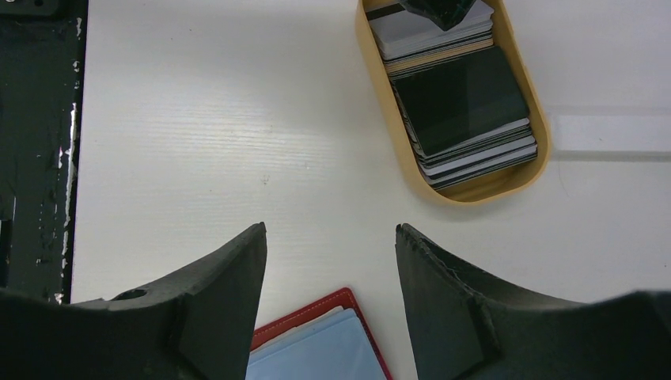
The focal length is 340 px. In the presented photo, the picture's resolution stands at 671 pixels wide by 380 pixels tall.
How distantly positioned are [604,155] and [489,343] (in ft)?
0.955

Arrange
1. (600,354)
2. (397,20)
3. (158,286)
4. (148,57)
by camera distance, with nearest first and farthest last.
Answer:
(600,354)
(158,286)
(397,20)
(148,57)

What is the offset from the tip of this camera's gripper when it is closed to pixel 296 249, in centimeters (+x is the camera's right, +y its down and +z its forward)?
(-2.7, 2.8, 11.4)

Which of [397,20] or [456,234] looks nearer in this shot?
[397,20]

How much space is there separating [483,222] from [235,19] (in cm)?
25.9

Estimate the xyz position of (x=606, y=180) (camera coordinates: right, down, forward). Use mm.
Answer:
(226, -9, 281)

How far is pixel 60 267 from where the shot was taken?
254mm

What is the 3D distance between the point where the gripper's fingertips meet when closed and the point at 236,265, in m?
0.055

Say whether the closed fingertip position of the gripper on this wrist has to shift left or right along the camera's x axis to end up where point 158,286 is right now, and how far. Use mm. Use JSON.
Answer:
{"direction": "left", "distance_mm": 41}

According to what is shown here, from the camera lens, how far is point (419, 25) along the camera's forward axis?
9.70 inches

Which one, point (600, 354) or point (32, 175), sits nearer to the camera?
point (600, 354)

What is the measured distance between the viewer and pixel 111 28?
0.888 ft

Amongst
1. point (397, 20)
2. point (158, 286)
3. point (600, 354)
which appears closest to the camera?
point (600, 354)

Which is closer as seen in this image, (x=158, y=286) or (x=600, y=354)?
(x=600, y=354)

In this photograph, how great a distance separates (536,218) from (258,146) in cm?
23.1

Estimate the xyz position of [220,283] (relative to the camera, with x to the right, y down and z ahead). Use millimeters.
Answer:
(-30, 24, 89)

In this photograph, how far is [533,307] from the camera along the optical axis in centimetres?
5.9

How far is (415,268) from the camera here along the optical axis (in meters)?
0.113

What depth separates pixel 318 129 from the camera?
273 millimetres

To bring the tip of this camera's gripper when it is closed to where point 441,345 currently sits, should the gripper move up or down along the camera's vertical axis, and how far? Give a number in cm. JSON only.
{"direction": "down", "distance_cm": 2.3}

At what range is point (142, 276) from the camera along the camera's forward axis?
256 mm

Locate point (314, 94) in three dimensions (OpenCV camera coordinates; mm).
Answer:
(-16, -78, 275)

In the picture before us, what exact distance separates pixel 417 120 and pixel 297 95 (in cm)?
9.9

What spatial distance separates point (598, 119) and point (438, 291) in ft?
0.866

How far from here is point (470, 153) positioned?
0.786ft

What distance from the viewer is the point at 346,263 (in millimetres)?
265

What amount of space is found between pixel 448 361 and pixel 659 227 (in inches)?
12.29
